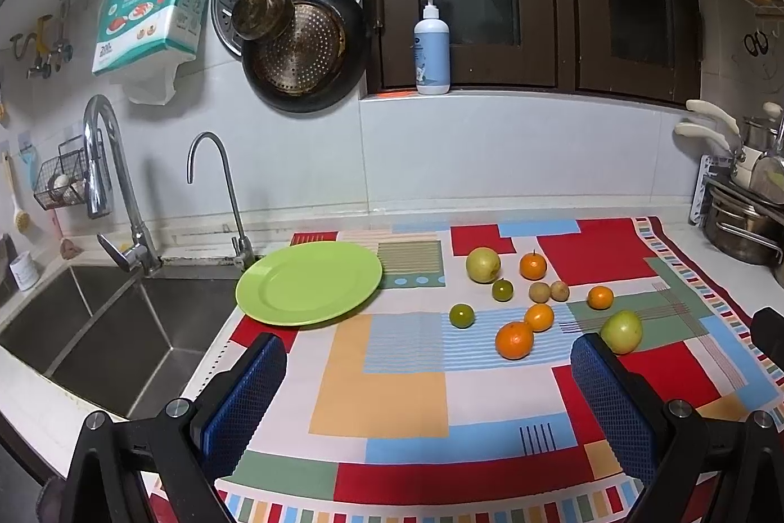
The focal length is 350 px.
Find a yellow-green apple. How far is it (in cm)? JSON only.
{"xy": [483, 266], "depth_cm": 46.9}
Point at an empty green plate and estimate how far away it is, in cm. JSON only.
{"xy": [309, 282], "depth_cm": 49.1}
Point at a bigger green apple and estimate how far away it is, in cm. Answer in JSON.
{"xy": [622, 331], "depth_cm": 32.4}
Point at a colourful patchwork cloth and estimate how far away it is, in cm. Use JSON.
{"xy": [388, 396], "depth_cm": 31.2}
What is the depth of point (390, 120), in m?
0.566
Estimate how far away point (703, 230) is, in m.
0.610
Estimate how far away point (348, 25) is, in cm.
45.3
